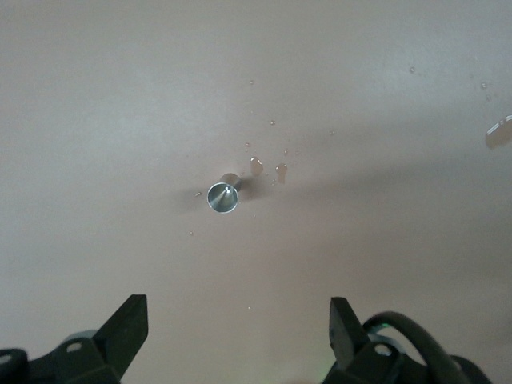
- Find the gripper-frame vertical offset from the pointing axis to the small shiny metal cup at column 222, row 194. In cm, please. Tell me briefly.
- Shift 3.6 cm up.
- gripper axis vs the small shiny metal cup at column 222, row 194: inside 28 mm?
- No.
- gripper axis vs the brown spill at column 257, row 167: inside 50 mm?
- No.
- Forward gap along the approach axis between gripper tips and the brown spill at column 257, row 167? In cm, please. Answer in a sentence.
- In the pointing direction, the distance still to close between the jaws and the brown spill at column 257, row 167 is 42.8 cm.
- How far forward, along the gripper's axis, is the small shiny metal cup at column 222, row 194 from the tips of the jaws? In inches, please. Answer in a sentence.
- To be level with the small shiny metal cup at column 222, row 194, the gripper must still advance 13.1 in.
